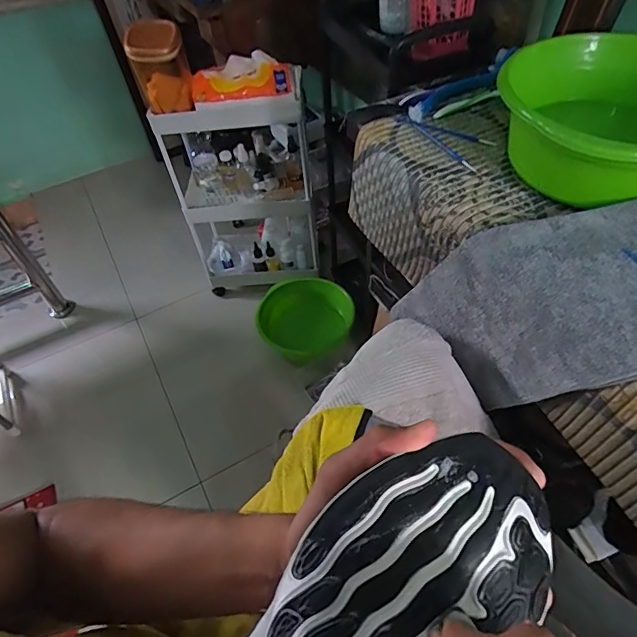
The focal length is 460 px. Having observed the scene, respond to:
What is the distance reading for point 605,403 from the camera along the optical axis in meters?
0.45

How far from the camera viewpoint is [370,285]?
961 millimetres

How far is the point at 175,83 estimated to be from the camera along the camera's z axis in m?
1.09

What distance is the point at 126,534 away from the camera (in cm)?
33.0

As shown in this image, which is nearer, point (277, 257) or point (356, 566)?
point (356, 566)

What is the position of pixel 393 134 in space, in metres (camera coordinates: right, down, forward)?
(0.105, -0.257, 0.640)

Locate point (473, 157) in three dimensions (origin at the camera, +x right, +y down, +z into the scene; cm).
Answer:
(20.5, -21.4, 60.7)

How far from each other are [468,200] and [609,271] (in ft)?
0.57

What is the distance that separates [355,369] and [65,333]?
4.362ft

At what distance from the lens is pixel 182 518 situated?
32.6 cm

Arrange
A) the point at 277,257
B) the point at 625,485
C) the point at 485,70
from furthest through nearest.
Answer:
the point at 277,257 > the point at 485,70 > the point at 625,485

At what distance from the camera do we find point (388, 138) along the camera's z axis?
0.64m

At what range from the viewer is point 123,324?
155.0 centimetres

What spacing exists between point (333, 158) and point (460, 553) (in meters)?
1.10

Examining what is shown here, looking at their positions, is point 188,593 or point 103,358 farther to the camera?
point 103,358

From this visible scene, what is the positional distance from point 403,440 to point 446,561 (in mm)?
59

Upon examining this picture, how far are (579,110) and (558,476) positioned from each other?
516 millimetres

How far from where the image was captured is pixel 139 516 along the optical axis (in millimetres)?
339

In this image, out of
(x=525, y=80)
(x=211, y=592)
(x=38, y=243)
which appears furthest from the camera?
(x=38, y=243)

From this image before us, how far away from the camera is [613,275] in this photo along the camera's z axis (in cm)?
44.4

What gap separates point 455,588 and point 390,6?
3.183 ft

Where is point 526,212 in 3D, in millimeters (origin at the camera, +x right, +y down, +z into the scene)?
(245, -125, 538)

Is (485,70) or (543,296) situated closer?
(543,296)
